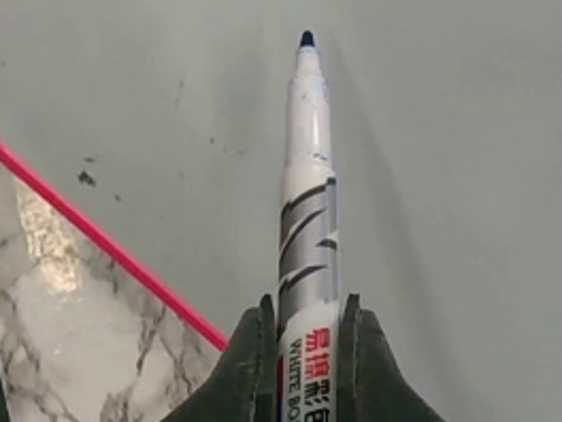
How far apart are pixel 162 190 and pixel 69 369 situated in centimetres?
9.6

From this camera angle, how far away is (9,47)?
0.817 feet

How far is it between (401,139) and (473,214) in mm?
26

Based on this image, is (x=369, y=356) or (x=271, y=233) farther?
(x=271, y=233)

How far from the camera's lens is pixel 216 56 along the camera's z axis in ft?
0.712

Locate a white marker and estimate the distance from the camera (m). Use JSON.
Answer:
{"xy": [307, 192], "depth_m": 0.143}

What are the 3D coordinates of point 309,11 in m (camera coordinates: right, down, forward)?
(0.007, -0.047, 0.198)

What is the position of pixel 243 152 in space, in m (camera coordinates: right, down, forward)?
(-0.010, -0.016, 0.227)

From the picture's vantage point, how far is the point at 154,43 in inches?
8.81

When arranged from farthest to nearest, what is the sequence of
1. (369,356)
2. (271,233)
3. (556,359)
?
(271,233) → (556,359) → (369,356)

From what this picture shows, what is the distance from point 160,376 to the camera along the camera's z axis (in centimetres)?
30.6

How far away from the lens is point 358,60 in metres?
0.199

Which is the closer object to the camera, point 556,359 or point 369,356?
point 369,356

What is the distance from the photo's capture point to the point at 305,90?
0.156 m

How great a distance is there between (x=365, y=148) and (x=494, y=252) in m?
0.042

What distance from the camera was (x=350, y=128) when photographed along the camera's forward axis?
208mm

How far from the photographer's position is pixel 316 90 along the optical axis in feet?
0.514
